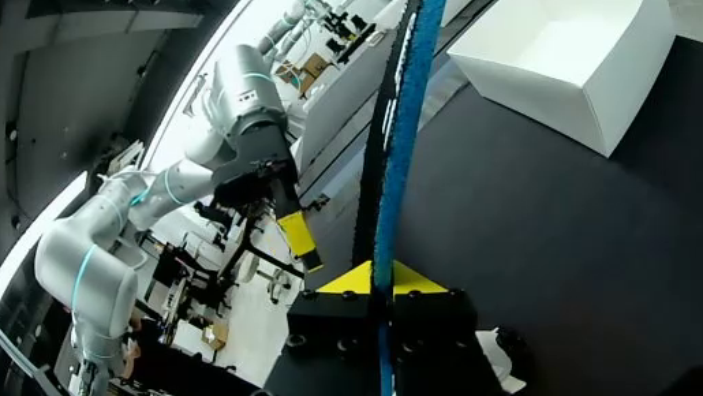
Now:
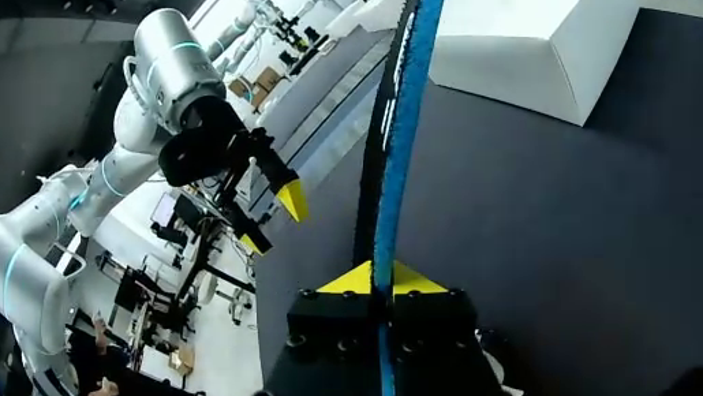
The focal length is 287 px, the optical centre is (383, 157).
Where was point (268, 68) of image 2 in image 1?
[315, 55]
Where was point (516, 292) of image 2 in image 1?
[531, 299]
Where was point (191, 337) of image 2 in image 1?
[227, 314]
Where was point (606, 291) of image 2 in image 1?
[603, 309]
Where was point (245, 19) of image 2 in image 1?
[294, 15]
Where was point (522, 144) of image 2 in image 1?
[553, 166]
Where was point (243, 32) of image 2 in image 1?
[293, 26]
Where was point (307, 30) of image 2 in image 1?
[354, 19]
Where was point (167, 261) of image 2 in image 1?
[207, 239]
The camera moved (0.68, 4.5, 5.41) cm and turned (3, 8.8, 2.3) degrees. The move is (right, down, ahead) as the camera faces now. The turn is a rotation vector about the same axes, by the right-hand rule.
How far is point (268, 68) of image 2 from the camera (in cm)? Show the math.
Same point in image 1: (315, 55)
Lens distortion: too large to triangulate
Depth ≈ 391.5 cm
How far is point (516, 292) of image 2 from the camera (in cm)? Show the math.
Same point in image 1: (531, 299)
Lens distortion: too large to triangulate
Depth ≈ 25.0 cm
